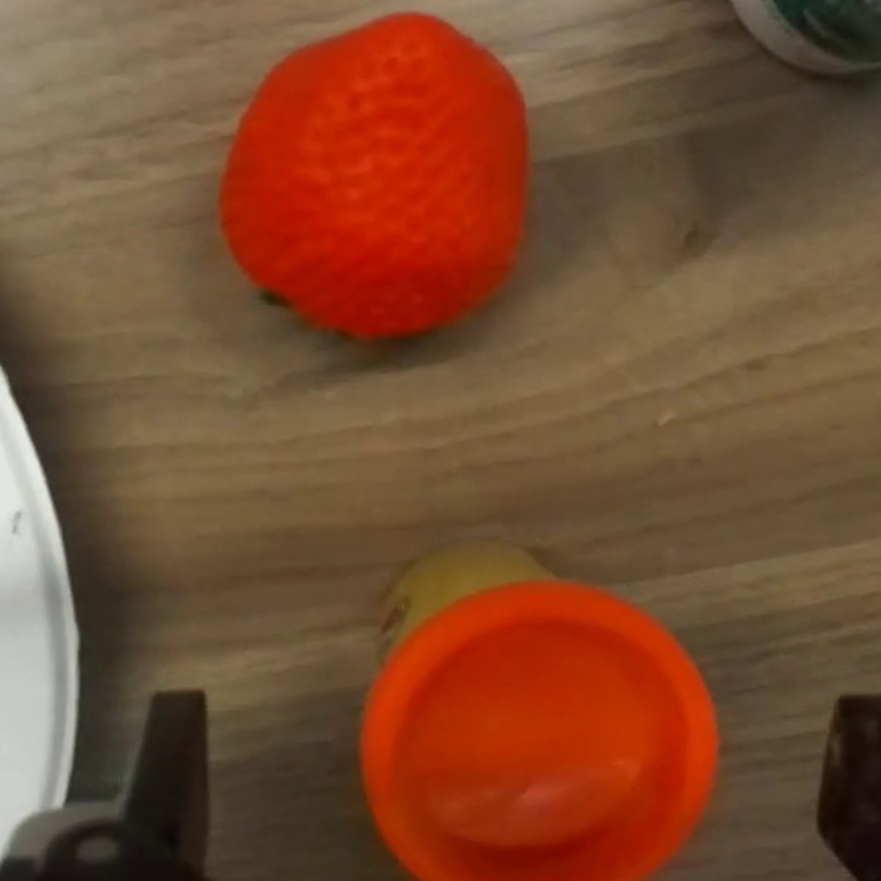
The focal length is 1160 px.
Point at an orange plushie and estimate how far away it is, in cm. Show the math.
Position in the image: (376, 176)
Edge pixels: (223, 176), (528, 176)
Size in the image = 528 − 223 = 305 px
True size ≈ 4.3 cm
Depth = focal length × true size / size in the image = 1160 × 4.3 / 305 = 16.4 cm
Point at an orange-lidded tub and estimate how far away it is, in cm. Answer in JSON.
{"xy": [537, 752], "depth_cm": 16.4}
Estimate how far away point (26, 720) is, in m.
0.198
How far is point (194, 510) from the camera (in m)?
0.210
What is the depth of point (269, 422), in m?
0.206
